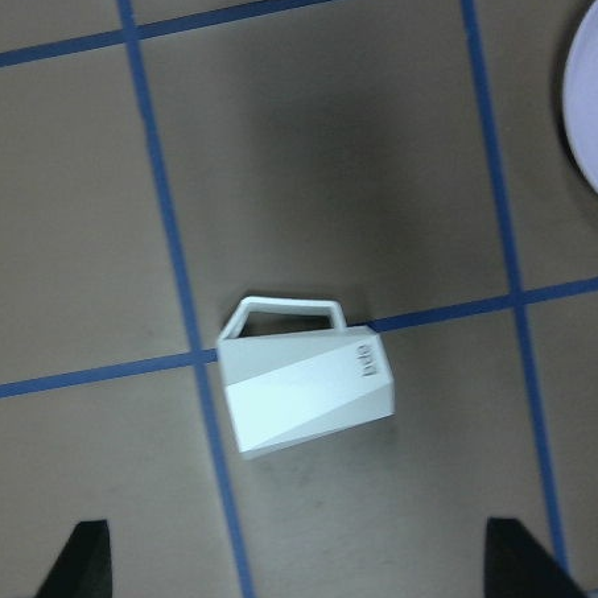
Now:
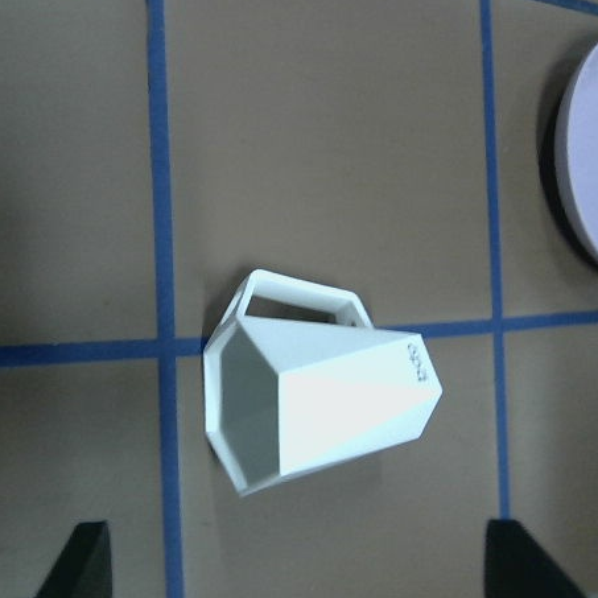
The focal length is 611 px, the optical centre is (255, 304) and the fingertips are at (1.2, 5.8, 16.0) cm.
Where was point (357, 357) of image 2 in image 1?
[304, 364]
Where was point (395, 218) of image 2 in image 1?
[386, 224]
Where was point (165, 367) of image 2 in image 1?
[199, 371]
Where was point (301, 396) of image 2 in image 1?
[251, 400]
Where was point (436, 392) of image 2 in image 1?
[386, 382]
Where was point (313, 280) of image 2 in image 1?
[295, 296]
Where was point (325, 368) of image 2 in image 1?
[268, 377]
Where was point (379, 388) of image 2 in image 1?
[323, 386]
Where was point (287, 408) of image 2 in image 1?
[239, 409]
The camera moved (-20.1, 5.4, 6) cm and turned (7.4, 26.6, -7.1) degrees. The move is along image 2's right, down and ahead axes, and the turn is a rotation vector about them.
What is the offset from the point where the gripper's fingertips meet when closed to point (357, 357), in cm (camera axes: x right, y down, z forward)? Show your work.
In image 1: (304, 364)
Lens distortion: small
With the camera's turn undone = (304, 364) rotated by (-7.4, -26.6, 7.1) degrees = (-8, 442)
Disparity in x = -8 − 357 = -365 px
Pixels from centre = -8 − 255 = -263 px
Depth = (focal length × move right − pixels from centre × move ahead) / disparity = (611 × (-20.1) − (-263) × 6) / (-365) = (-12281.1 − (-1578)) / (-365) = -10703.1 / (-365) = 29.3 cm
Right of the camera = (x − centre x) × depth / focal length = (357 − 255) × 29.3 / 611 = 4.9 cm
Down from the camera = (y − centre y) × depth / focal length = (357 − 304) × 29.3 / 611 = 2.5 cm
Offset = (right, down, depth) − fingertips = (4.9, 2.5, 29.3) − (1.2, 5.8, 16.0) = (3.7, -3.3, 13.3) cm
Between the fingers? no
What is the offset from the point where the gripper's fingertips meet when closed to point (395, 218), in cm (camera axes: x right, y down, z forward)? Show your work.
In image 1: (386, 224)
Lens distortion: small
With the camera's turn undone = (386, 224) rotated by (-7.4, -26.6, 7.1) degrees = (101, 303)
Disparity in x = 101 − 395 = -294 px
Pixels from centre = 101 − 255 = -154 px
Depth = (focal length × move right − pixels from centre × move ahead) / disparity = (611 × (-20.1) − (-154) × 6) / (-294) = (-12281.1 − (-924)) / (-294) = -11357.1 / (-294) = 38.6 cm
Right of the camera = (x − centre x) × depth / focal length = (395 − 255) × 38.6 / 611 = 8.8 cm
Down from the camera = (y − centre y) × depth / focal length = (218 − 304) × 38.6 / 611 = -5.4 cm
Offset = (right, down, depth) − fingertips = (8.8, -5.4, 38.6) − (1.2, 5.8, 16.0) = (7.6, -11.2, 22.6) cm
Between the fingers? no
